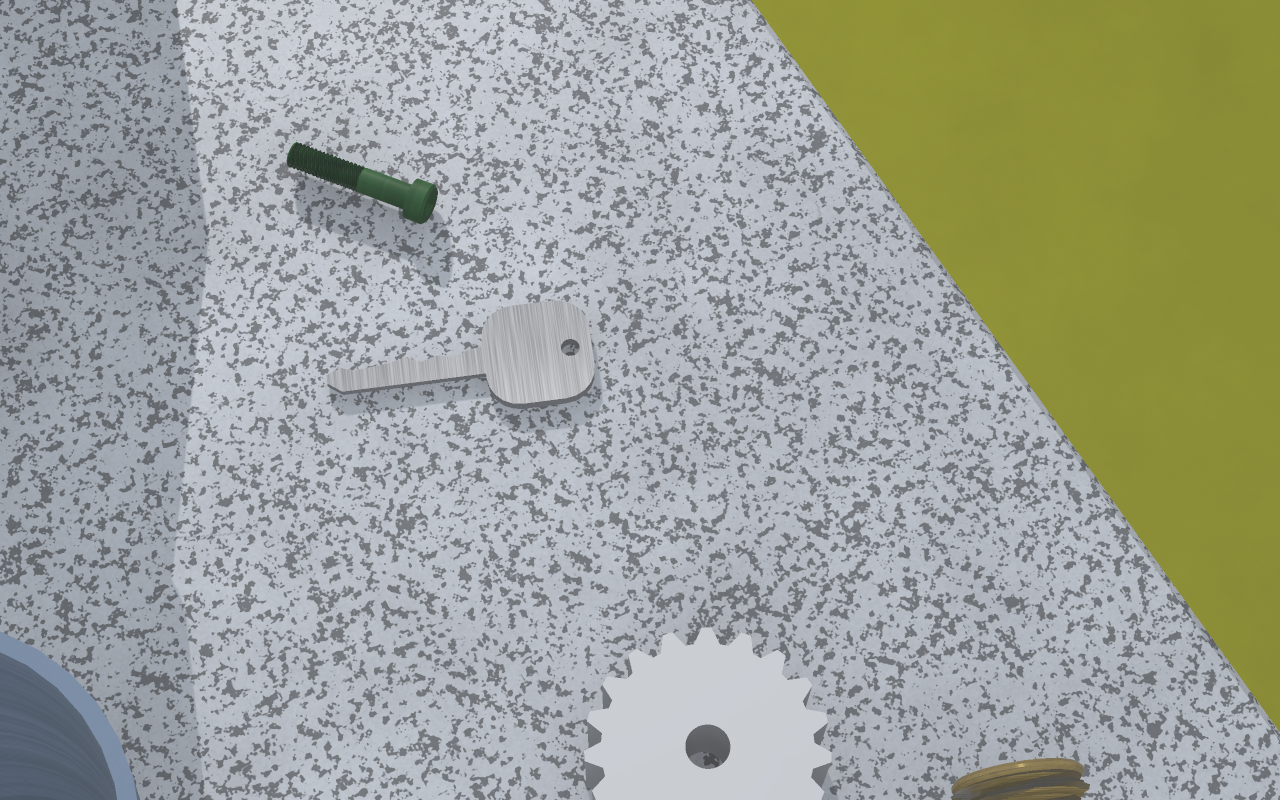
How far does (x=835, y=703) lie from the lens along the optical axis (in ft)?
1.424

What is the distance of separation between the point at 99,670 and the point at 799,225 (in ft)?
0.582

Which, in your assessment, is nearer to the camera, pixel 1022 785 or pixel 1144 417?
pixel 1022 785

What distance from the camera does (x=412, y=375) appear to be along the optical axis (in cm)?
45.9

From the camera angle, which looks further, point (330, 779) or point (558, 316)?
point (558, 316)

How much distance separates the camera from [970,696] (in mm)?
435

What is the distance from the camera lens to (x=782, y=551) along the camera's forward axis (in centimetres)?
44.7

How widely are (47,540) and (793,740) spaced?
0.161 m

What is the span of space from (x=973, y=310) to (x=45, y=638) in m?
0.208

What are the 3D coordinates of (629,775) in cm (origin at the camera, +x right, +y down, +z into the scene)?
(-0.2, 7.1, 40.6)

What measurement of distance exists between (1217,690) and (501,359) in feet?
0.536

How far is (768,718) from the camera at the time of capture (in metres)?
0.410

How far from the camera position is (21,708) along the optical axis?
365 mm

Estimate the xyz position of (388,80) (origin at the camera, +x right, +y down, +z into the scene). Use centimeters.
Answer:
(-5.7, -7.3, 49.0)

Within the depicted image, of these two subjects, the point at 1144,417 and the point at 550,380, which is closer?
the point at 550,380

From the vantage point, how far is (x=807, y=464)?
0.454 metres

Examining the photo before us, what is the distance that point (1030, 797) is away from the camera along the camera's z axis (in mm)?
390
